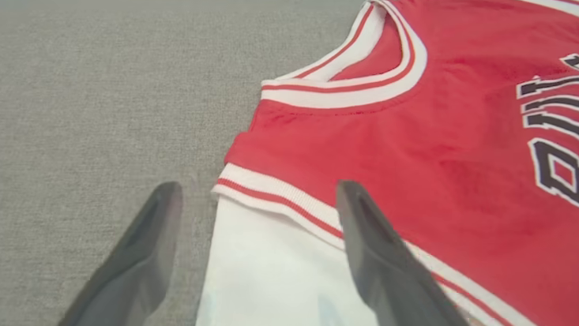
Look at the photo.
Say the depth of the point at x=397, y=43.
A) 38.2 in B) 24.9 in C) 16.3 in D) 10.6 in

D

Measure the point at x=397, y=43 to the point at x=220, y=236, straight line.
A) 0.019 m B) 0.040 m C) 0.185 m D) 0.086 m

C

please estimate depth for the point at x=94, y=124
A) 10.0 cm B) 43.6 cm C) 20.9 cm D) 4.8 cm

C

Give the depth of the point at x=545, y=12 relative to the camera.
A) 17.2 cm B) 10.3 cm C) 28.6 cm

C

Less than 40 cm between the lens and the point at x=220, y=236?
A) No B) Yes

B

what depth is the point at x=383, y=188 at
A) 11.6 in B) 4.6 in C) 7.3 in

C

